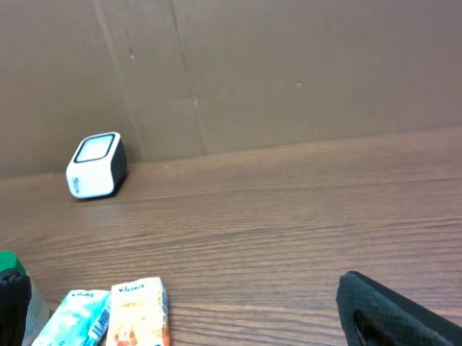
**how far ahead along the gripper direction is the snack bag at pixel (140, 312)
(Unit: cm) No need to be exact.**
14 cm more.

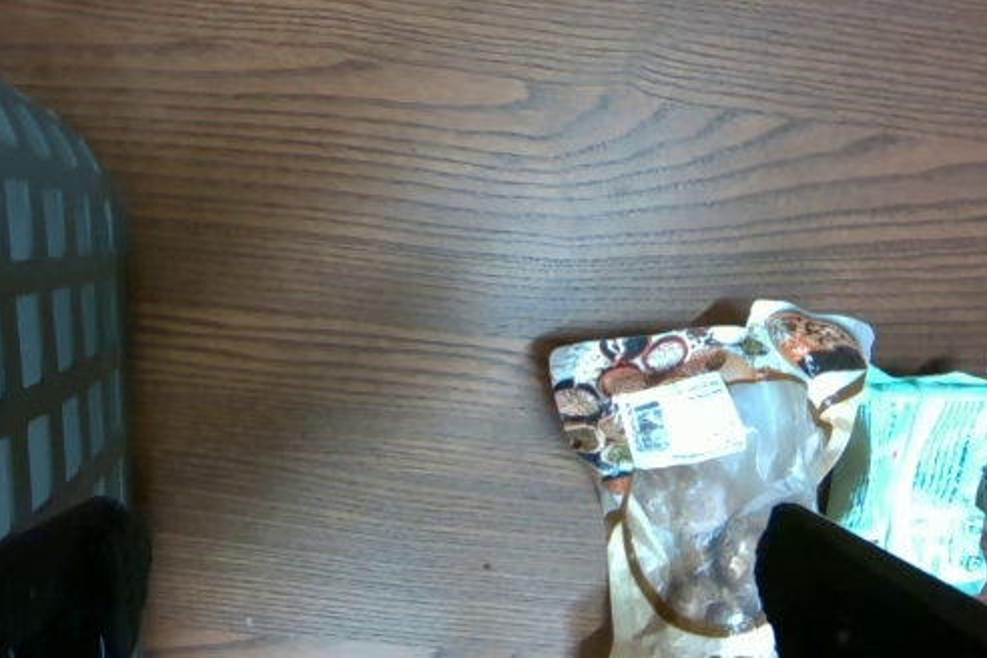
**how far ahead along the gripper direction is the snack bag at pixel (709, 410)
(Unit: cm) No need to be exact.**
17 cm more.

